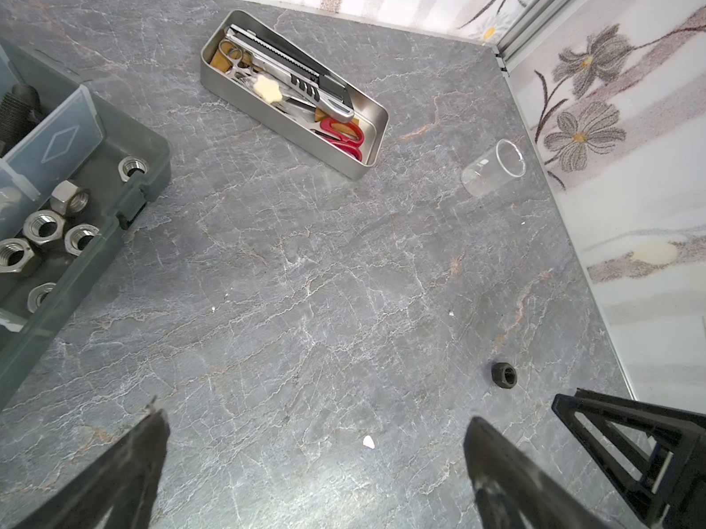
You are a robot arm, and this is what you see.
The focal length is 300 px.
side-to-side offset of the silver nut at (13, 257) from fingertips
1. right 21.5 cm
2. left 21.5 cm
2. left 21.5 cm
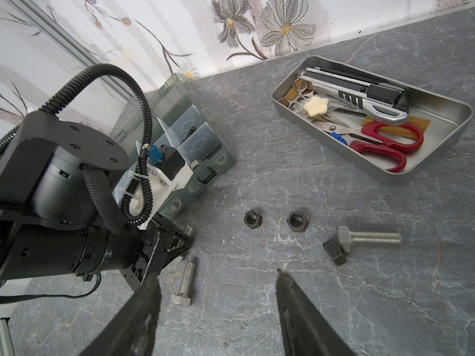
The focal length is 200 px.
side-to-side offset of the silver utility knife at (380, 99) from fingertips
1. left 18.9 cm
2. right 18.9 cm
2. right 18.9 cm
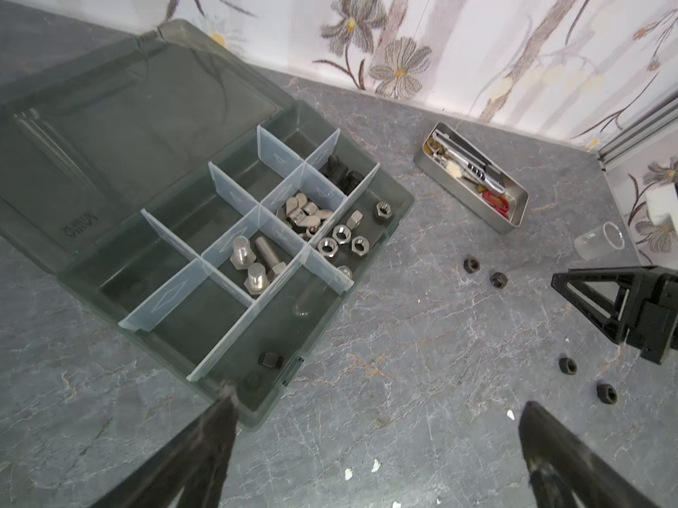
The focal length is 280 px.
side-to-side offset of the dark grey plastic organizer box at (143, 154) from fingertips
1. left 25.9 cm
2. right 25.9 cm
1. left 25.9 cm
